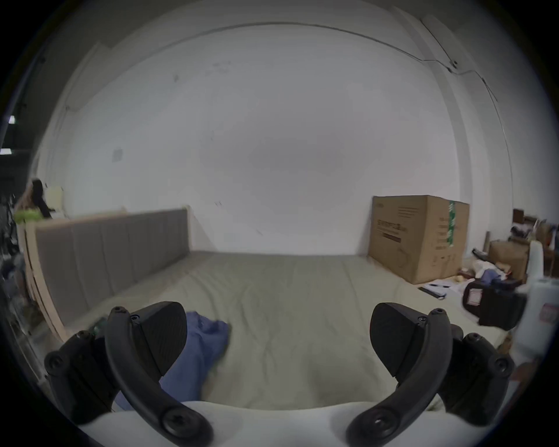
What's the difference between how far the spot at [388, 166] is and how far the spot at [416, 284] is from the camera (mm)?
523
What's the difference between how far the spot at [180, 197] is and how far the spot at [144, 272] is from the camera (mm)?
583
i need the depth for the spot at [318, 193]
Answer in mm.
1235
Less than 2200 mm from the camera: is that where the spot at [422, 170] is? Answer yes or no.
Yes
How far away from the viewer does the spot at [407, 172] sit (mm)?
1176
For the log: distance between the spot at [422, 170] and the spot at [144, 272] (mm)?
2292
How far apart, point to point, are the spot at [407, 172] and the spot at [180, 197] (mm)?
2043
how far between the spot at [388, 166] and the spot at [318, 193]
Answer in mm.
708
